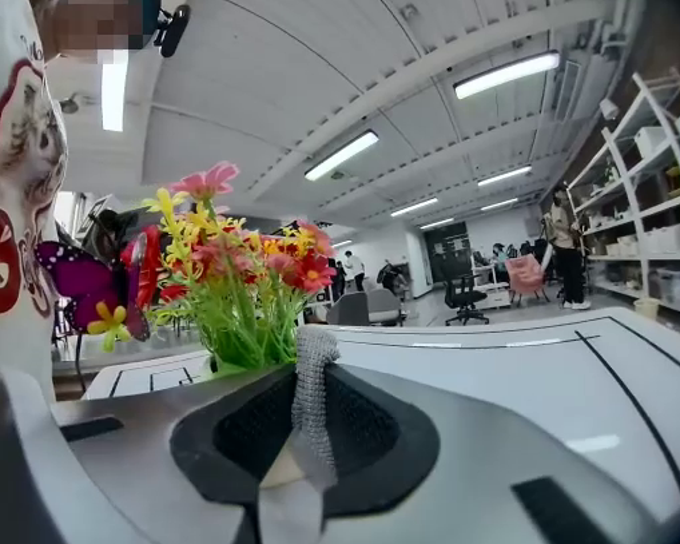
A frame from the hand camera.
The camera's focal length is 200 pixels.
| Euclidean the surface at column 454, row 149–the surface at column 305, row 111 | 2.78 m |
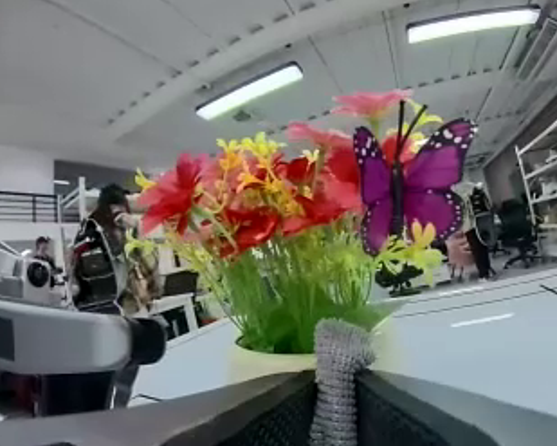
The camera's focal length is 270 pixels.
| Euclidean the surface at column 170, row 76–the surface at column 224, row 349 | 3.18 m |
